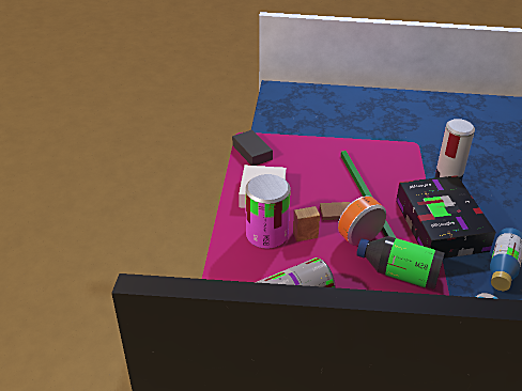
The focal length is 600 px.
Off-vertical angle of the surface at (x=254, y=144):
90°
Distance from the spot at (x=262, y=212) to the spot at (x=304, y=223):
9 centimeters
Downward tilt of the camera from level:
41°
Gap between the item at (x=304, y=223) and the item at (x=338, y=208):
3 centimeters
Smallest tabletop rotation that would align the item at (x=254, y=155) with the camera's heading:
30°
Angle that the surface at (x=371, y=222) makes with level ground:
90°
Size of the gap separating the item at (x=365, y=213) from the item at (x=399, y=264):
1 centimeter
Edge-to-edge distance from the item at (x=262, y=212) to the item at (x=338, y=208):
7 centimeters
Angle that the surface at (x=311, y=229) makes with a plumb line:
0°
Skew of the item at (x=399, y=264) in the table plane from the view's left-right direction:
25°
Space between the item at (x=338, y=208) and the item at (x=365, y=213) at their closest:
3 centimeters
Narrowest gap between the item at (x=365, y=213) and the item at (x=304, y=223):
3 centimeters
